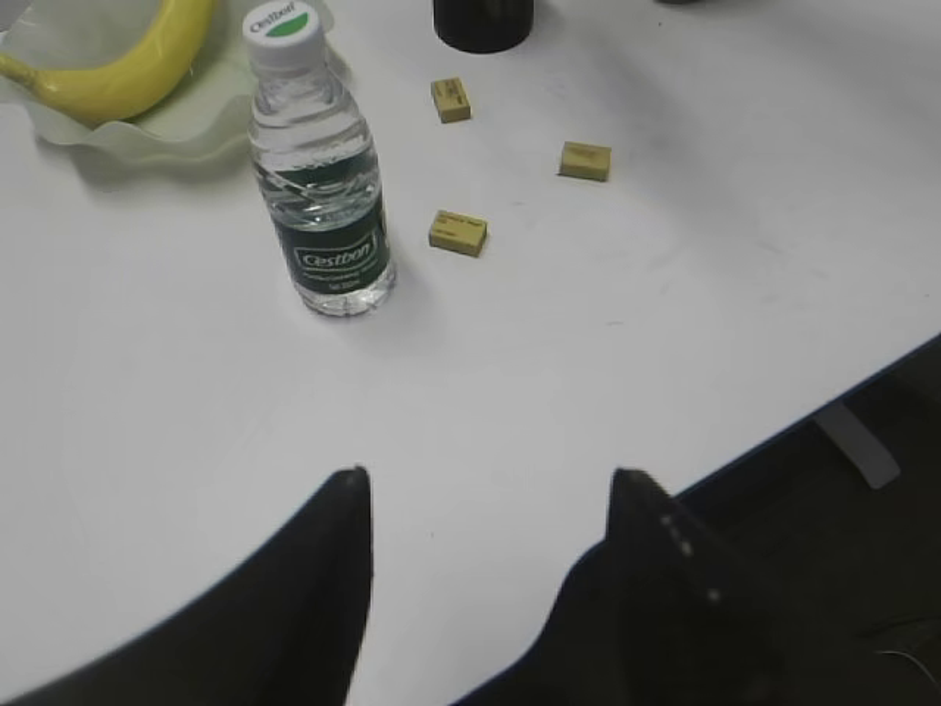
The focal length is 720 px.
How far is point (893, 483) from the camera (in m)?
1.100
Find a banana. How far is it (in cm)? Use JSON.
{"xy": [125, 87], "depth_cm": 48.6}
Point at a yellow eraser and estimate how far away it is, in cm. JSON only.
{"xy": [459, 234], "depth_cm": 43.6}
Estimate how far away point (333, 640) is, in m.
0.095
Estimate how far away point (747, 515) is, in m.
1.078
